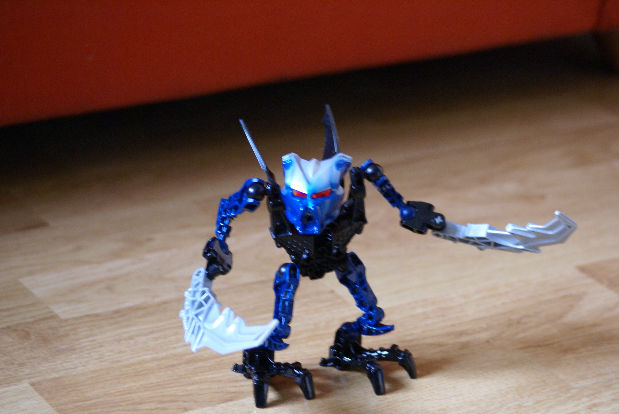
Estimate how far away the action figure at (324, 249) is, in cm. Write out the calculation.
Edges: (239, 120), (526, 250)
Actual size ~ 17.5 cm
Size in the image = sqrt((526 - 239)**2 + (250 - 120)**2) = 315 px
Focal length ~ 1800 px
Depth = focal length * actual size / size in the image = 1800 * 17.5 / 315 = 100.0 cm
